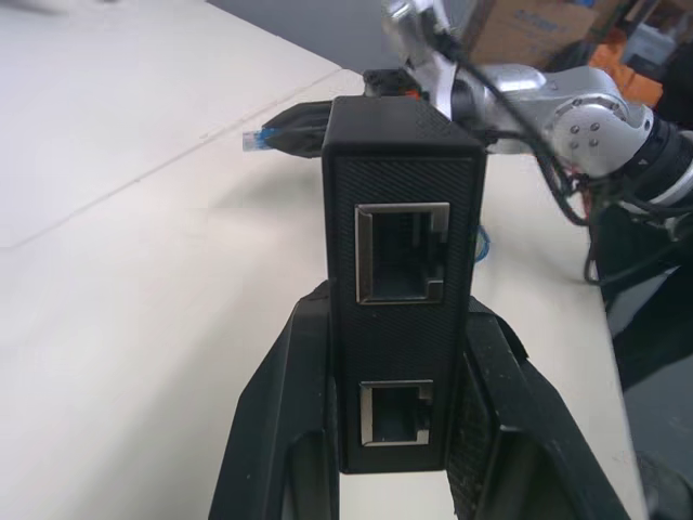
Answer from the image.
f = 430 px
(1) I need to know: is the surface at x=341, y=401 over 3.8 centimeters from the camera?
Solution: Yes
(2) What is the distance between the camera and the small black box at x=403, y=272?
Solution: The camera is separated from the small black box at x=403, y=272 by 6.5 centimeters.
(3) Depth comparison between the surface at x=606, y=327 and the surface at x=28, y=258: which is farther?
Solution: Comparing how far the surface at x=606, y=327 and the surface at x=28, y=258 are from the camera, the farther is the surface at x=606, y=327.
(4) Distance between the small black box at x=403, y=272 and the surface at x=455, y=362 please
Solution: Measured in 3D, the distance from the small black box at x=403, y=272 to the surface at x=455, y=362 is 1.7 centimeters.
